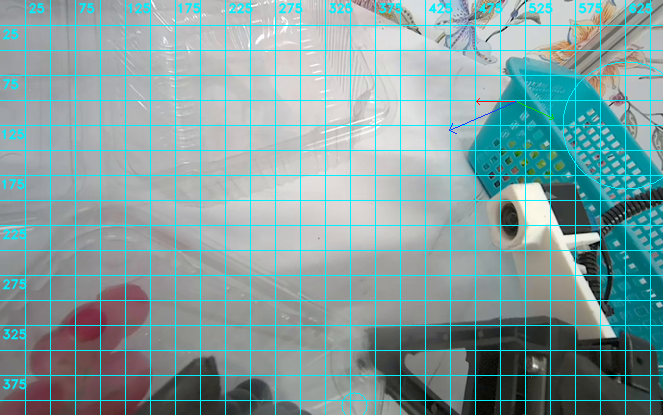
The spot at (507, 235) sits 0.18 metres from the camera.
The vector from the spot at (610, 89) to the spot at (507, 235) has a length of 0.62 metres.
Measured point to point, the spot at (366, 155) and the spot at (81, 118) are 0.19 metres apart.
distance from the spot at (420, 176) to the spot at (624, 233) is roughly 0.17 metres
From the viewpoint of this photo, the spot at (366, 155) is 0.30 metres away.
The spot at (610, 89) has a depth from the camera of 0.57 metres.
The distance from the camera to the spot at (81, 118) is 0.21 metres.
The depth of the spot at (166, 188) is 0.21 metres.
